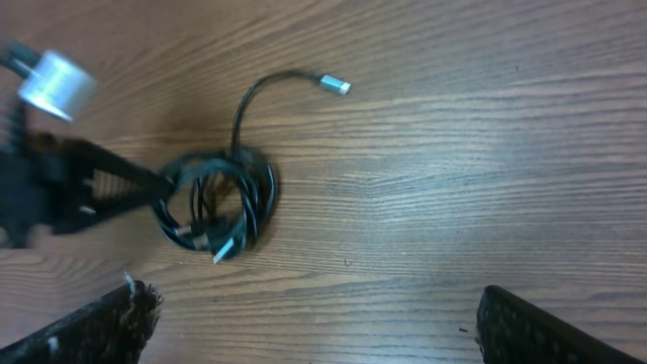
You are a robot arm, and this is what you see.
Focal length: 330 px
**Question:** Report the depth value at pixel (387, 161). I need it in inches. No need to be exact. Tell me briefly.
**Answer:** Looking through the camera, pixel (387, 161) is about 12 in away.

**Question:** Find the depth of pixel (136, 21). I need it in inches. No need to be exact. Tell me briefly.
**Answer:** The camera is separated from pixel (136, 21) by 18 in.

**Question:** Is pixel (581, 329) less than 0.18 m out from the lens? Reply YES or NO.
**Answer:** NO

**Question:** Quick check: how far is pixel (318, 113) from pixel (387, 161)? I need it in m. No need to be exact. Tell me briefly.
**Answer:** The real-world distance between pixel (318, 113) and pixel (387, 161) is approximately 0.09 m.

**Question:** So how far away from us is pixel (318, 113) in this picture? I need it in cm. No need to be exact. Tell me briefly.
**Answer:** Looking through the camera, pixel (318, 113) is about 34 cm away.

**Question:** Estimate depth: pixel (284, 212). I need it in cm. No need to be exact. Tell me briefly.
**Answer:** Pixel (284, 212) is at a depth of 34 cm.

